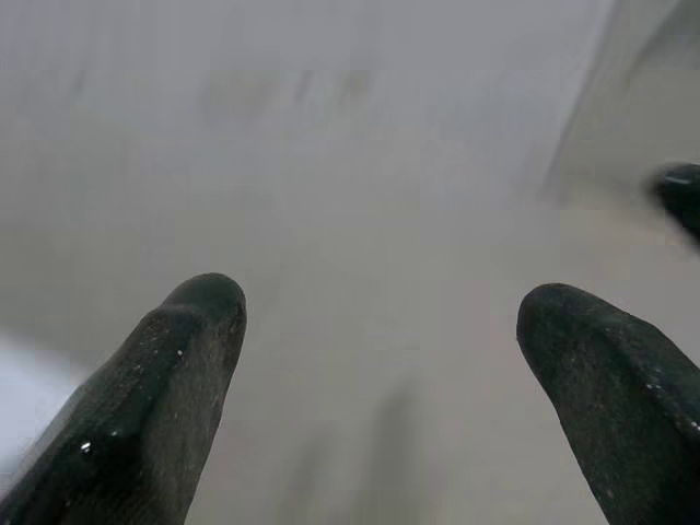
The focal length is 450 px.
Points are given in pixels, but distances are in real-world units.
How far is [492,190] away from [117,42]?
343 millimetres

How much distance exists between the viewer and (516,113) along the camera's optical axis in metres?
0.28

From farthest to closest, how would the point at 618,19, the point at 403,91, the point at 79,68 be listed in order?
the point at 79,68 > the point at 403,91 > the point at 618,19

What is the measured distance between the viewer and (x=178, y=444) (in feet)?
0.22

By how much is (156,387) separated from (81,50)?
0.46m

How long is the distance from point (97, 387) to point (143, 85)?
1.312 ft

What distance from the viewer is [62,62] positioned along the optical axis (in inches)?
16.44

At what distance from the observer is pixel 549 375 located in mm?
91

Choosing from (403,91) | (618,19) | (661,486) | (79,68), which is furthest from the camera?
(79,68)

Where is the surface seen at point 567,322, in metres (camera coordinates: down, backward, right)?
(0.011, -0.085, 0.041)

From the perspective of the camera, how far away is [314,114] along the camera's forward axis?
331 millimetres

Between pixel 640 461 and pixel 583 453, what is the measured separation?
16 millimetres

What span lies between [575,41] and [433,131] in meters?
0.10

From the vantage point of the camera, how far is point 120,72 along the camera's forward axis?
393mm

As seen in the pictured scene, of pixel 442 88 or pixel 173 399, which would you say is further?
pixel 442 88

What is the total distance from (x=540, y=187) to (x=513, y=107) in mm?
54

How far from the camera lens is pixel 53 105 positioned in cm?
44.3

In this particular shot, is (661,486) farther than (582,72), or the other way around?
(582,72)

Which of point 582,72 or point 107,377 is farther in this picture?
point 582,72

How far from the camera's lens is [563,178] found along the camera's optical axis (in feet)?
0.91

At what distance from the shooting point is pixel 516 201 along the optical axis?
11.62 inches

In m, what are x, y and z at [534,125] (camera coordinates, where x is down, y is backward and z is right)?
(-0.087, -0.276, 0.112)

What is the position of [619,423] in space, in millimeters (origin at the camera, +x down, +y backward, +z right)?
(25, -69, 41)
